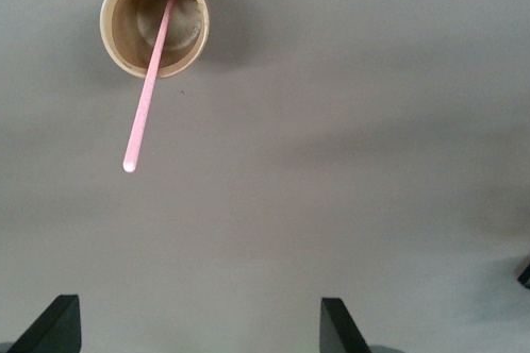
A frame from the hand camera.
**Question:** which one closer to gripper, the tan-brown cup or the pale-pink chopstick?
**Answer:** Considering the tan-brown cup and the pale-pink chopstick, the one nearest the gripper tips turns out to be the pale-pink chopstick.

